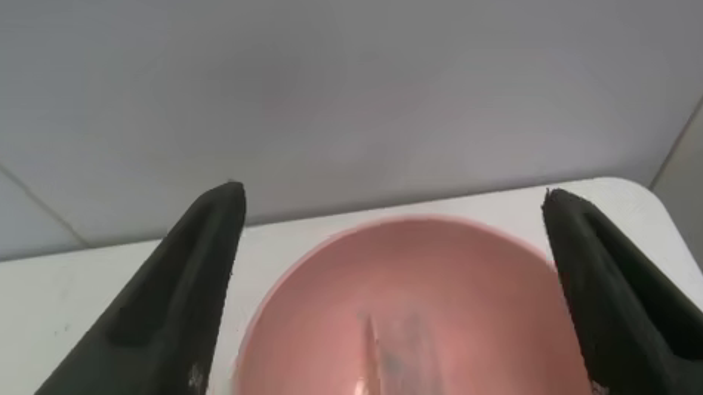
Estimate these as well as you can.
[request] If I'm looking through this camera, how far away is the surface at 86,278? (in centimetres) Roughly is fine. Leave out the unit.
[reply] 32
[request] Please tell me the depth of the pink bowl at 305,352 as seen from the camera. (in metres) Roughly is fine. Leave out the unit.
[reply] 0.23
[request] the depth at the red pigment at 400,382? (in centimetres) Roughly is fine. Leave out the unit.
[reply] 24
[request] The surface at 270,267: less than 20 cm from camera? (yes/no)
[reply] No.
